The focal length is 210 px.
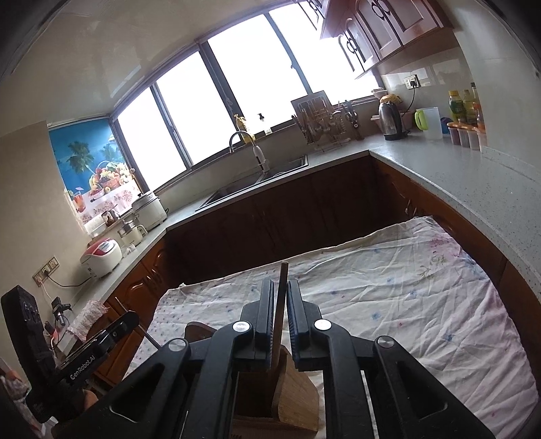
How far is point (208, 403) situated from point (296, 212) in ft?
3.845

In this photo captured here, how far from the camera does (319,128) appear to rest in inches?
50.12

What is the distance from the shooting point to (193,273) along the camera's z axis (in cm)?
153.2

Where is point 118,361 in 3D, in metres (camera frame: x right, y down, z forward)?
(-0.815, 0.677, 0.689)

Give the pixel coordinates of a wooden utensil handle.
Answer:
(280, 310)

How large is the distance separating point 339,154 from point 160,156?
1804 mm

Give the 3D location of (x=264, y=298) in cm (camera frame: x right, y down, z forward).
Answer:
(-0.5, 3.3, 9.9)

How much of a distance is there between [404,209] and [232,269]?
1173 millimetres

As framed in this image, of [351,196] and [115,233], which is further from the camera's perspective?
[115,233]

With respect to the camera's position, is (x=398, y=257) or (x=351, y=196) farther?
(x=351, y=196)

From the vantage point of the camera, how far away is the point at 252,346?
72 mm

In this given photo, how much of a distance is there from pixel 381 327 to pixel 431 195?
0.426m

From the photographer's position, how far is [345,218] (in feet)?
3.843

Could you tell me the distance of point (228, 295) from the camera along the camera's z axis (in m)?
0.479

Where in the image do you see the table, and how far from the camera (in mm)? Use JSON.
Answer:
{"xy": [406, 290], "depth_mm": 290}

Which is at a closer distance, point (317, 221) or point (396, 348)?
point (396, 348)

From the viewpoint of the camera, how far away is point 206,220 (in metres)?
1.289

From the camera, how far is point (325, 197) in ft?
3.686

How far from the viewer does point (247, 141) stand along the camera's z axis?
152.4 centimetres
